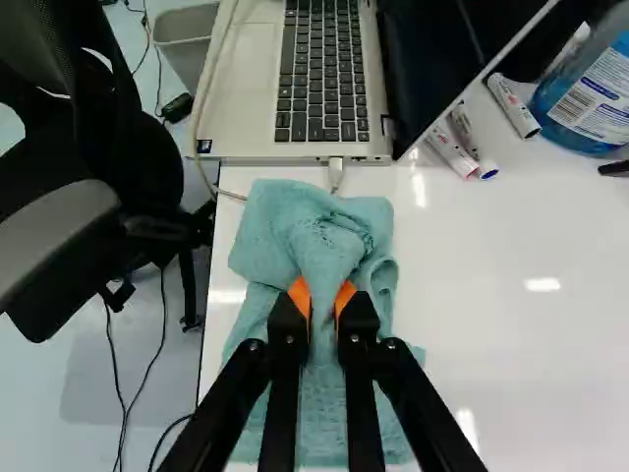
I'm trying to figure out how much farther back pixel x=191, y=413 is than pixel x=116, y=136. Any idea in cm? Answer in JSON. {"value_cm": 49.0}
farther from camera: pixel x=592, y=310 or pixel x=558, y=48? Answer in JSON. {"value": "pixel x=558, y=48"}
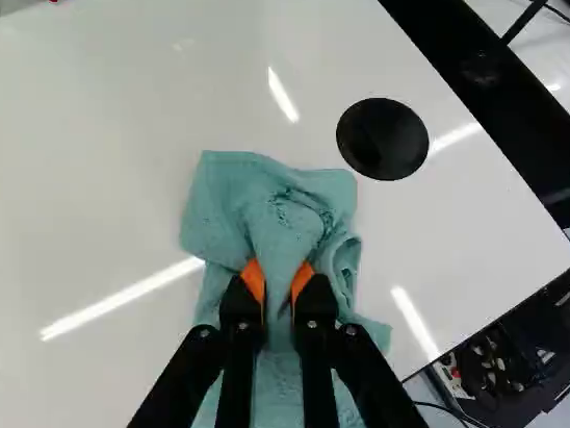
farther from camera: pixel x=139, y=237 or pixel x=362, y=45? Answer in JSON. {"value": "pixel x=362, y=45"}
